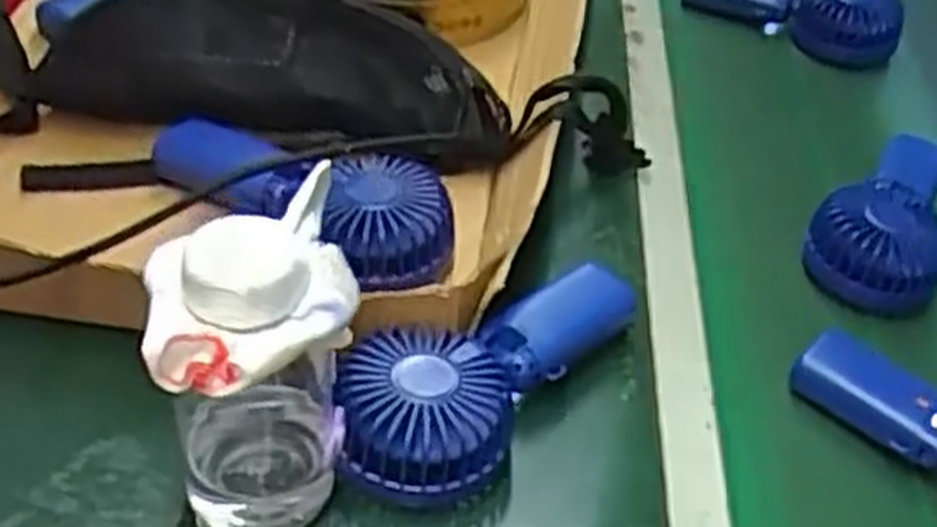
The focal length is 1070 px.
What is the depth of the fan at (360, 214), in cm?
60.2
